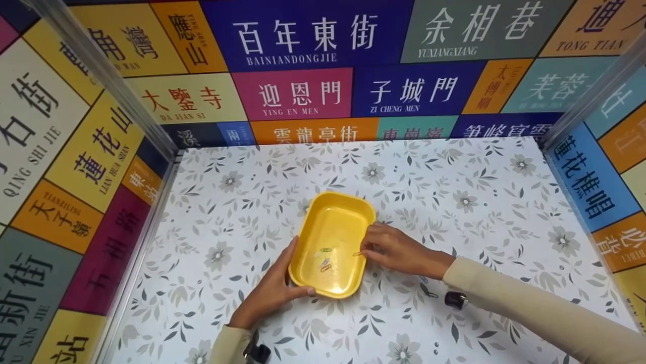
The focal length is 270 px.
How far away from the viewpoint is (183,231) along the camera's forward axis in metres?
0.729

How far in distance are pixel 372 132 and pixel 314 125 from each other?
182 mm

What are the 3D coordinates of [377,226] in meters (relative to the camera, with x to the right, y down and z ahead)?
(0.129, 0.086, 0.566)

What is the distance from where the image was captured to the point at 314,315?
590 millimetres

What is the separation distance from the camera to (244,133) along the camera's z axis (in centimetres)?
85.2

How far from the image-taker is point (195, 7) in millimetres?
528

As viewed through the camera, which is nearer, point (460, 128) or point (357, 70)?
point (357, 70)

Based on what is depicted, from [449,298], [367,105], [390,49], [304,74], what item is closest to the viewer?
[449,298]

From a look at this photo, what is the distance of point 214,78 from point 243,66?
0.305ft

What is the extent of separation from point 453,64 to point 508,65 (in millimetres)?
126

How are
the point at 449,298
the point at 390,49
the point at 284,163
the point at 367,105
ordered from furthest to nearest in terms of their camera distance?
the point at 284,163 > the point at 367,105 > the point at 390,49 > the point at 449,298

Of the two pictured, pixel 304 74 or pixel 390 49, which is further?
pixel 304 74

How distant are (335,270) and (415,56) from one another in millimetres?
534

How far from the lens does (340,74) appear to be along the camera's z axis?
664mm

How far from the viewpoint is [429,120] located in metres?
0.794

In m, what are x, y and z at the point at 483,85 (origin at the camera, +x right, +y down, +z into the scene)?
(0.424, -0.256, 0.677)

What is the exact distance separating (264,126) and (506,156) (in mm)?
730

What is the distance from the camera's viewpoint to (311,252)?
663mm

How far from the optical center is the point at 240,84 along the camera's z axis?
700 millimetres

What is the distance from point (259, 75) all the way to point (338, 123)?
26.5 centimetres

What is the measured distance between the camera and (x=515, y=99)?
713mm

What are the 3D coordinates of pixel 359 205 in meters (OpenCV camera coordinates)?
(0.106, 0.046, 0.658)

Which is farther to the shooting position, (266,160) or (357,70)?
(266,160)
